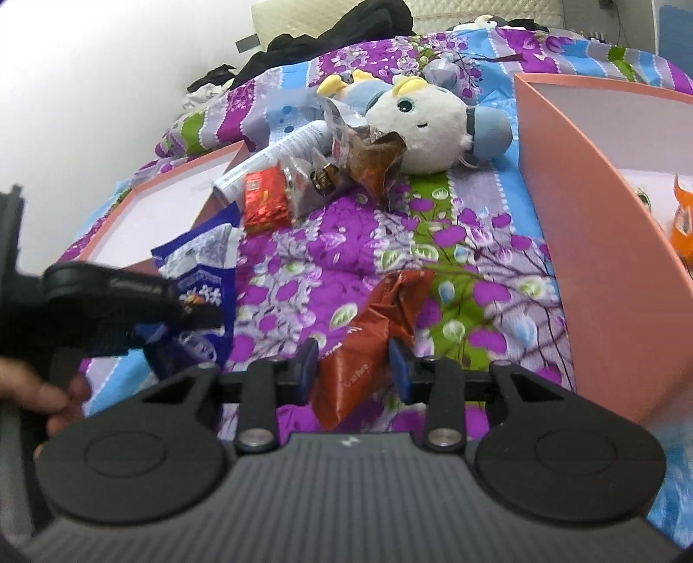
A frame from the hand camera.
i need the depth for point [367, 166]
(in centimeters) A rough figure will do.
31
i need the depth for point [322, 162]
(in centimeters) A rough figure will do.
36
i need the depth for point [208, 157]
(in centimeters) A rough figure will do.
60
